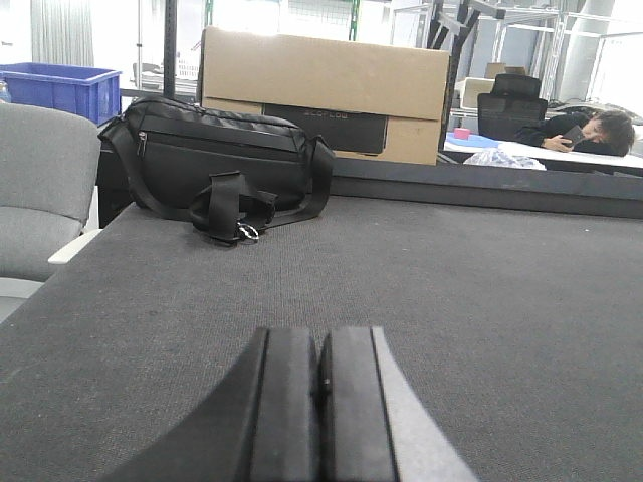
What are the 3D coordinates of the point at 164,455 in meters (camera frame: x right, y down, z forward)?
(-0.020, 0.033, 0.069)

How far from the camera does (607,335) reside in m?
0.498

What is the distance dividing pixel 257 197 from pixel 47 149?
2.263 feet

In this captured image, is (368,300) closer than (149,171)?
Yes

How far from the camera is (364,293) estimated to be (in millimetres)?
538

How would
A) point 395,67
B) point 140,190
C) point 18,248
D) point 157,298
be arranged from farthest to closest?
point 18,248, point 395,67, point 140,190, point 157,298

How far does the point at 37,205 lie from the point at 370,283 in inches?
35.71

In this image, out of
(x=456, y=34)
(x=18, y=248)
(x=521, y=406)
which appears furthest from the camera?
(x=456, y=34)

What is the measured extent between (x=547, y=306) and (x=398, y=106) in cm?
49.6

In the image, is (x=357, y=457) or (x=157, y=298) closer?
(x=357, y=457)

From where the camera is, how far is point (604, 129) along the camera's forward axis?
2.416 meters

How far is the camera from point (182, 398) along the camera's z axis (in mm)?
351

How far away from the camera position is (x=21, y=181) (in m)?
1.149

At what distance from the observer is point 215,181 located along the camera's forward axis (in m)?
0.669

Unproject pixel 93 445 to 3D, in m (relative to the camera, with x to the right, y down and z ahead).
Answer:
(-0.131, 0.138, 0.304)

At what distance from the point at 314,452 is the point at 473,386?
35.8 centimetres

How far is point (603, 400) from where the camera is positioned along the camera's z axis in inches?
15.34

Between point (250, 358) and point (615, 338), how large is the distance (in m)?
0.514

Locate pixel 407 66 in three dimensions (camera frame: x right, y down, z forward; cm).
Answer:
(17.8, -27.8, 91.8)

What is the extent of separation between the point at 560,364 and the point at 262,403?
0.432 metres

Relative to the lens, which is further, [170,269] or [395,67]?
[395,67]

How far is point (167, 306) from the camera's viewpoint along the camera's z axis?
0.479 m

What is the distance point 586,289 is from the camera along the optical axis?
1.999 ft
